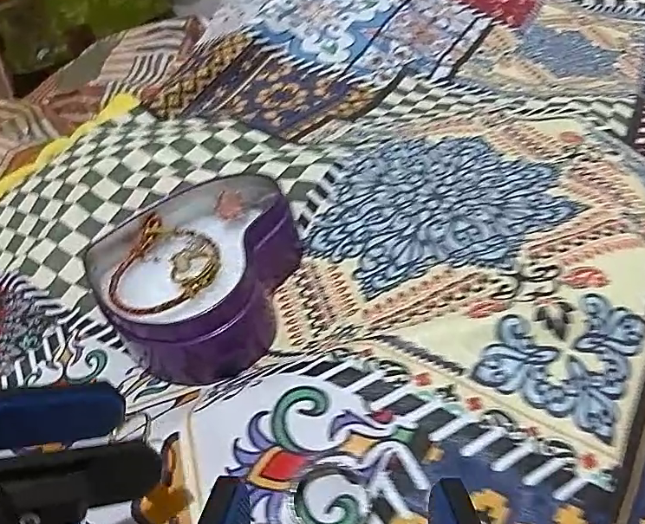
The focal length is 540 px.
Query: how far apart the spot at pixel [144, 453] and the spot at pixel [541, 289]
Answer in millimeters. Roughly is fine.
Result: Estimated: 140 mm.
Query: Range to the spot at pixel [567, 423] (millimeters)? Roughly is fine.
Result: It's roughly 146 mm from the lens.
Query: What's the range from the camera to the spot at pixel [143, 523] (millimeters)? Roughly is fine.
Result: Close to 133 mm.
Query: Estimate the camera's range to the spot at pixel [209, 512]. Answer in millimeters. Roughly is fine.
Result: It's roughly 96 mm from the lens.
Query: Seen from the camera, which is farther off, the spot at pixel [541, 289] or the spot at pixel [447, 417]?
Result: The spot at pixel [541, 289] lies farther out.
Query: Estimate depth: the spot at pixel [153, 501]. Answer in millimeters. Roughly is fine.
Result: It's 138 mm away.
Query: I need to know if the spot at pixel [144, 453] is closer than 300 mm to the camera. (yes/no)
Result: Yes.
Query: Work out how far the spot at pixel [567, 423] is from the spot at pixel [153, 501]. Answer in millimeters. Roughly is fine.
Result: ~127 mm
